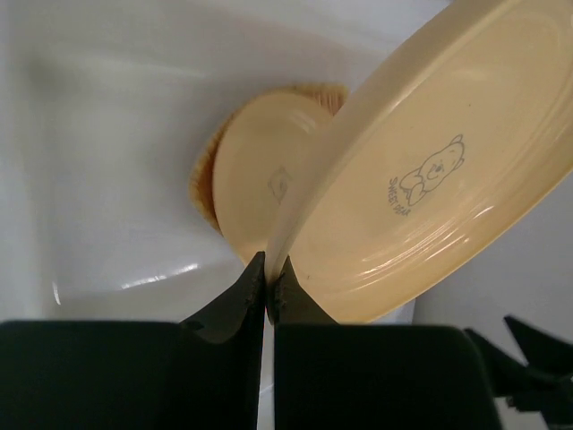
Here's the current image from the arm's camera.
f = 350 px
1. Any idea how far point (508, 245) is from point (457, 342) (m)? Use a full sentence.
The straight-line distance between point (508, 245) and point (457, 342) is 0.728 m.
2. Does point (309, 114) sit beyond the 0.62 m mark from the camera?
Nope.
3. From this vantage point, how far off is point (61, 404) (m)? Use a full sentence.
The camera depth at point (61, 404) is 0.029 m.
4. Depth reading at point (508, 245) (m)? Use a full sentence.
In this image, the depth of point (508, 245) is roughly 0.645 m.
